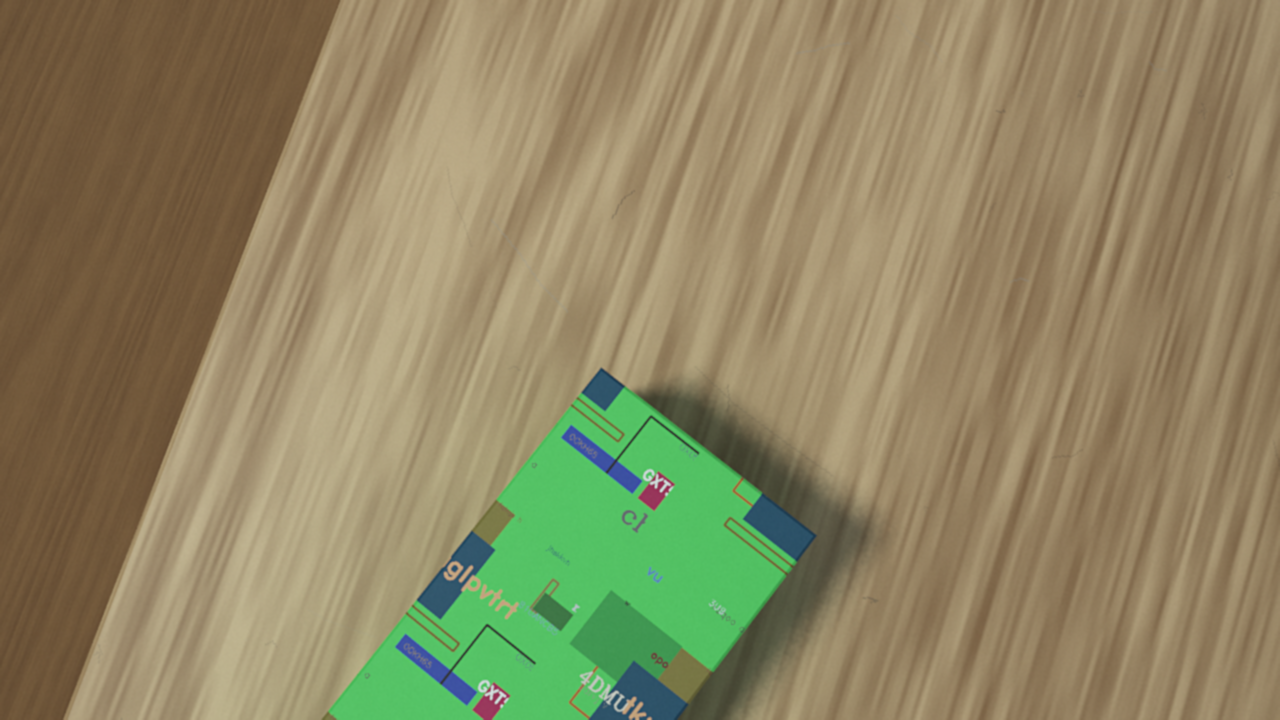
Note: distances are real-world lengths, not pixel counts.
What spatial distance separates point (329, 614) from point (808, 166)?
0.209m

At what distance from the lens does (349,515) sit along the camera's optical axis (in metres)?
0.429

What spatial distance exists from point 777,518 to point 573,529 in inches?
2.12

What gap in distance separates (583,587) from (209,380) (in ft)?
0.505

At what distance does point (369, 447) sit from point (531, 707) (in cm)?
11.5

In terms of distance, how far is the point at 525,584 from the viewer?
0.358m

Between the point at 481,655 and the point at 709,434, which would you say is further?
the point at 709,434

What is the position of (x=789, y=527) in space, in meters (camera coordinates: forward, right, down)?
(0.360, 0.039, 0.044)

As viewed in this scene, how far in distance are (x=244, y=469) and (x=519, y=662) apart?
0.420ft

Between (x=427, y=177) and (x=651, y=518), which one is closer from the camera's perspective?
(x=651, y=518)

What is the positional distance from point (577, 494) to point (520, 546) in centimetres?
2.0

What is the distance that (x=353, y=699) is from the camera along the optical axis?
354 mm

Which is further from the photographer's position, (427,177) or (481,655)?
(427,177)

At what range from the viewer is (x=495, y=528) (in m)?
0.360

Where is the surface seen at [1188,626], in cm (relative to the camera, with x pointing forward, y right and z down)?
(42.4, 17.0, 8.3)

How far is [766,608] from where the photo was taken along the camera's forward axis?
0.425 metres

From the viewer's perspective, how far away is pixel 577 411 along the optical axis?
0.365m

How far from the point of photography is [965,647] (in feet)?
1.388

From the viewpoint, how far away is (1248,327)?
43.7cm

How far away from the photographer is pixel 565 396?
43.4 cm

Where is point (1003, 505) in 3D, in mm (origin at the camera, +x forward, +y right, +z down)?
(429, 114, 46)
